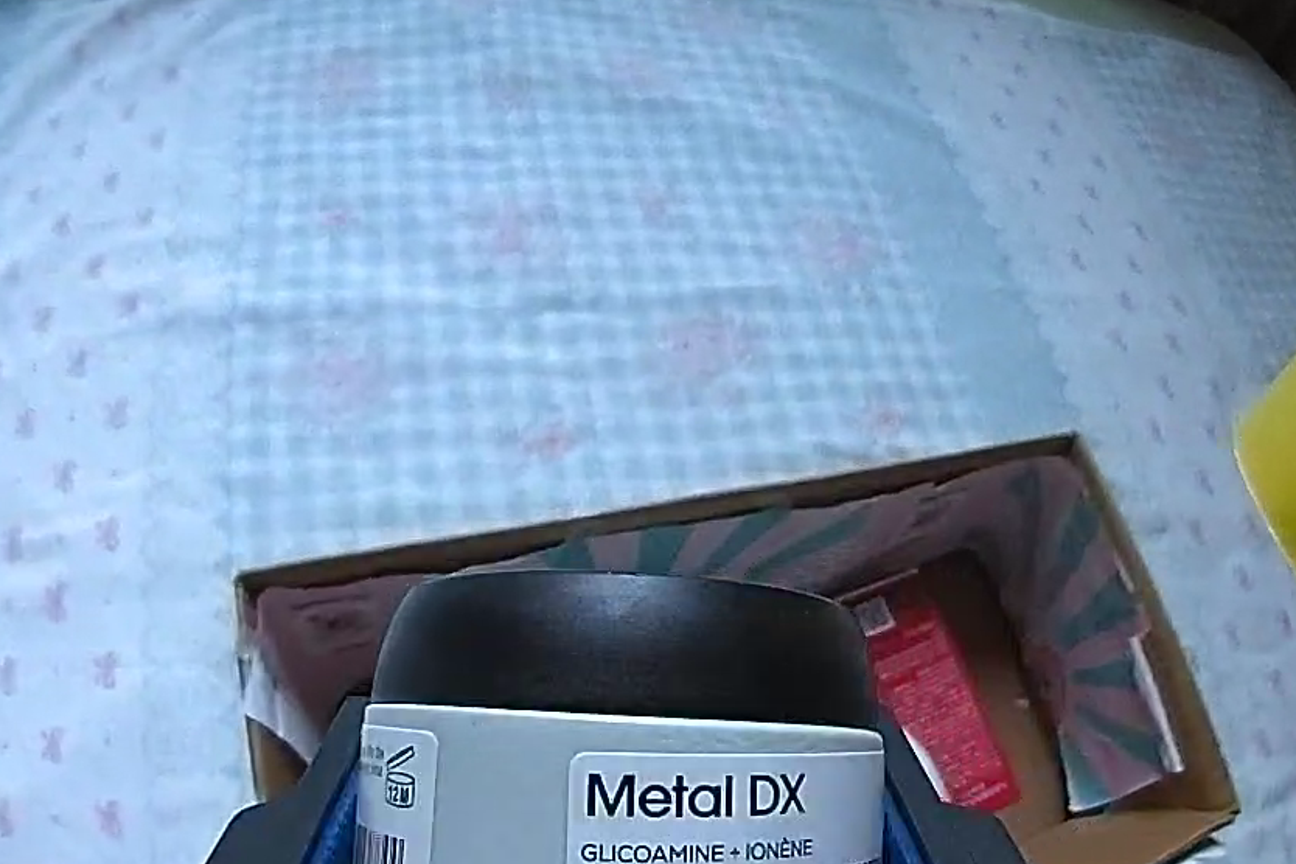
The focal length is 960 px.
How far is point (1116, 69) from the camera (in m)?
0.628
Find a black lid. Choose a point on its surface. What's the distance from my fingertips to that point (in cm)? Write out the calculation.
Where the fingertips would meet: pixel (619, 732), depth ≈ 13.1 cm
Black lid: pixel (676, 647), depth ≈ 8.7 cm
Forward = object depth − fingertip depth = 8.7 − 13.1 = -4.4 cm
Right of the fingertips ≈ 0.5 cm
Down from the fingertips ≈ -2.0 cm
Total distance = √(forward² + right² + down²) = √((-4.4)² + 0.5² + (-2.0)²) = 4.9 cm
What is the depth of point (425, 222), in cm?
45.5
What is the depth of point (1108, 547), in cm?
32.7
